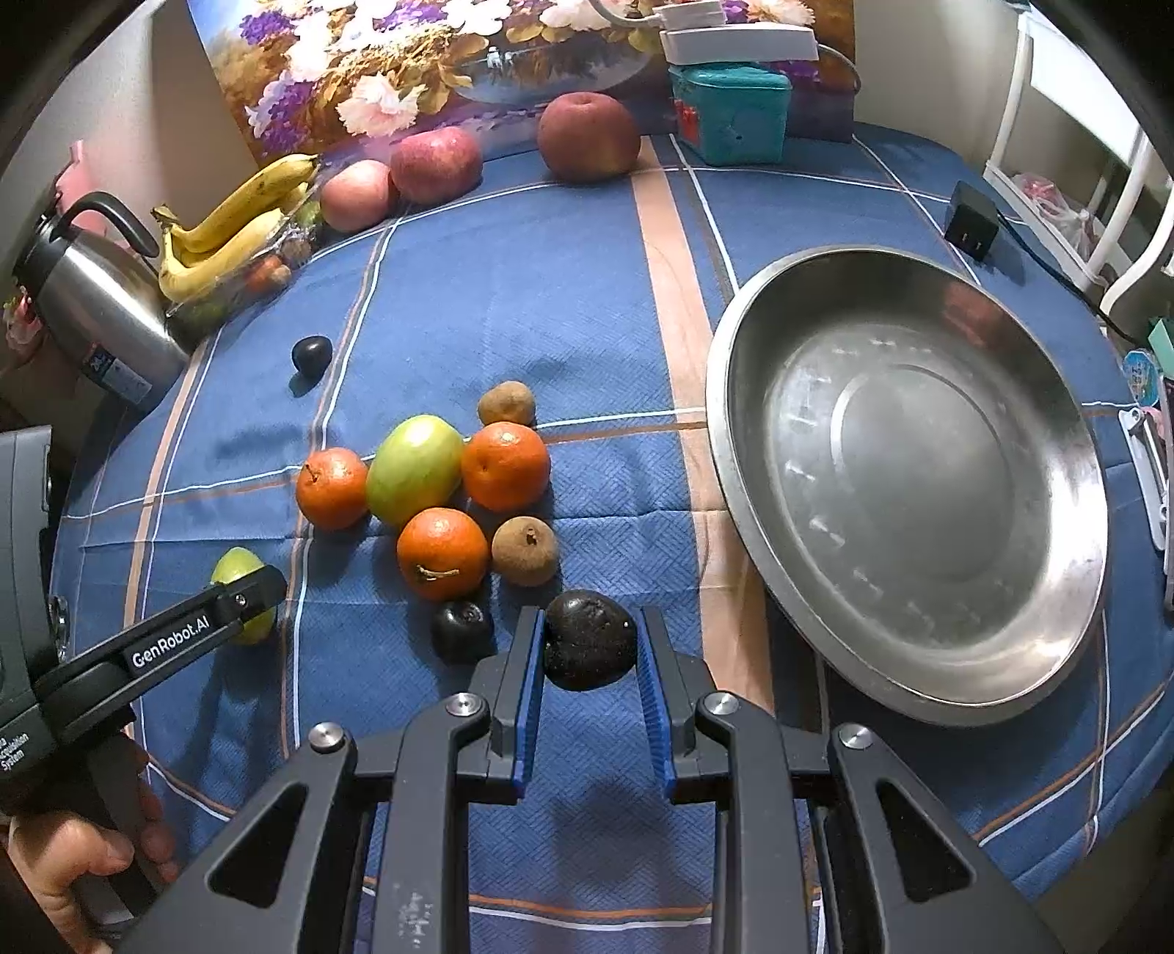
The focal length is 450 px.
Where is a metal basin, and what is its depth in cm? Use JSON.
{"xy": [910, 470], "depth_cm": 16.8}
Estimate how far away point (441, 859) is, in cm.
4.1
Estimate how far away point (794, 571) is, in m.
0.154
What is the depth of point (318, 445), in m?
0.226
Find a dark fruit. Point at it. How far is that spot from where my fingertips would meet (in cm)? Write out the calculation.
Where the fingertips would meet: at (588, 628), depth ~ 12.9 cm
Dark fruit: at (589, 650), depth ~ 10.4 cm
Ahead = object depth - fingertip depth = 10.4 - 12.9 = -2.5 cm
Right of the fingertips ~ 0.0 cm
Down from the fingertips ~ -0.1 cm
Distance = sqrt(ahead**2 + right**2 + down**2) = sqrt((-2.5)**2 + 0.0**2 + (-0.1)**2) = 2.5 cm
